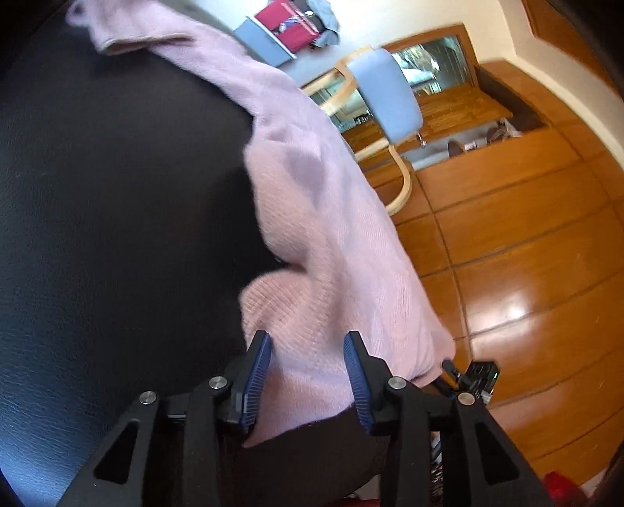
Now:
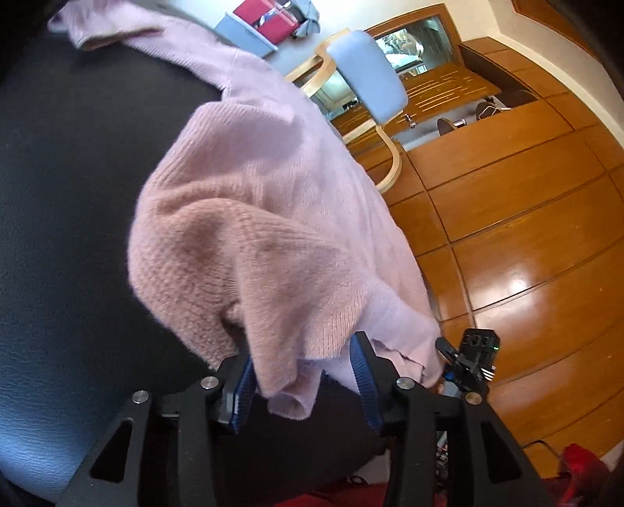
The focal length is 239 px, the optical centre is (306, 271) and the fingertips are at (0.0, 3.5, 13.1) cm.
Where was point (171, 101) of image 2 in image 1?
[202, 122]
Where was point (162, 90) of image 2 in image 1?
[192, 109]
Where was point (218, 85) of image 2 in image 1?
[251, 111]
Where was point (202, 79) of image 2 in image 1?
[234, 101]
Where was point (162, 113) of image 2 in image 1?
[194, 136]
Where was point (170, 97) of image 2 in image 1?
[201, 118]
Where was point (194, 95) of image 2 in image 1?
[226, 118]
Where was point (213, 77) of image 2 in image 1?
[246, 101]
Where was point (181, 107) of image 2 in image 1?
[214, 131]
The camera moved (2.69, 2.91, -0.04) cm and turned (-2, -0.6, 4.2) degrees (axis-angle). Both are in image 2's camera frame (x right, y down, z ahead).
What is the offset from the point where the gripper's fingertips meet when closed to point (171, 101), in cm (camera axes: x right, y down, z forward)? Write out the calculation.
Same point in image 1: (202, 122)
Lens distortion: too large to triangulate
Estimated depth: about 12.7 cm
Right of the camera: about -10.5 cm
Down from the camera: about -13.2 cm
Offset = (right, down, depth) - fingertips = (-10.5, -13.2, 12.7) - (0.0, 3.5, 13.1) = (-10.5, -16.7, -0.4) cm
Is that point where the fingertips would close? no
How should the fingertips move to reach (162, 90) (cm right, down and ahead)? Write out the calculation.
Same point in image 1: (192, 109)
Lens distortion: too large to triangulate
Estimated depth: about 12.0 cm
Right of the camera: about -11.3 cm
Down from the camera: about -14.2 cm
Offset = (right, down, depth) - fingertips = (-11.3, -14.2, 12.0) - (0.0, 3.5, 13.1) = (-11.3, -17.7, -1.1) cm
Is that point where the fingertips would close? no
